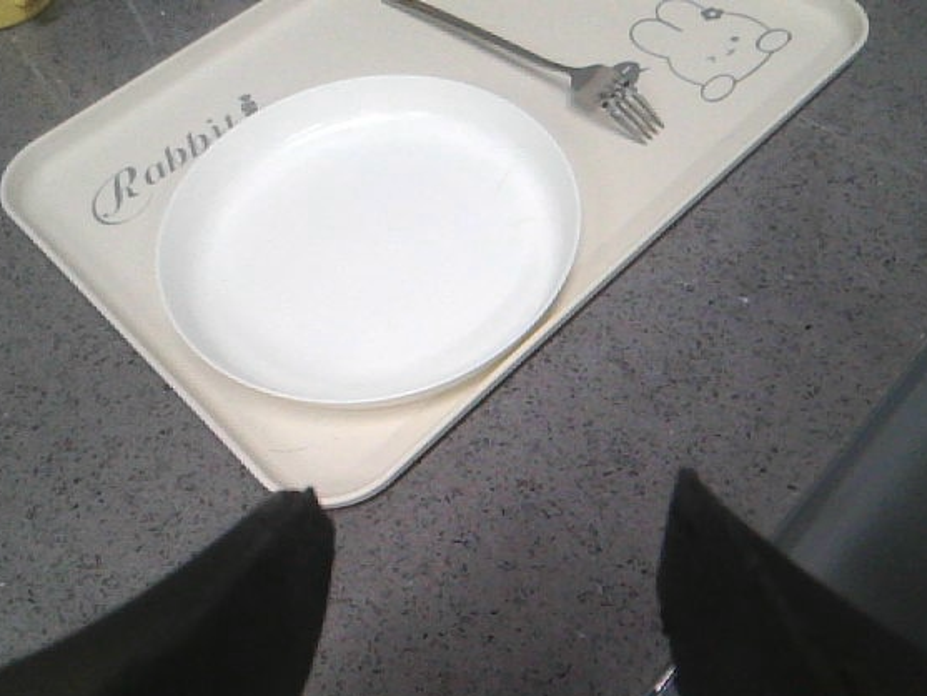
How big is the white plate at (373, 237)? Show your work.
True span ≈ 18.2 cm
Opposite edges: (161, 292), (576, 188)
Span in pixels = √((576 − 161)² + (292 − 188)²) = 428 px
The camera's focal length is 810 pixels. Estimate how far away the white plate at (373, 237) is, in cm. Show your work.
Distance from the camera = focal length × true span / span in pixels = 810 × 18.2 / 428 = 34.4 cm
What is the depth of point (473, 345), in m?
0.333
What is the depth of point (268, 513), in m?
0.104
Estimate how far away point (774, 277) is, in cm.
34.9
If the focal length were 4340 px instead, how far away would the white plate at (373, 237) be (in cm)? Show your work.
Distance from the camera = focal length × true span / span in pixels = 4340 × 18.2 / 428 = 184.6 cm
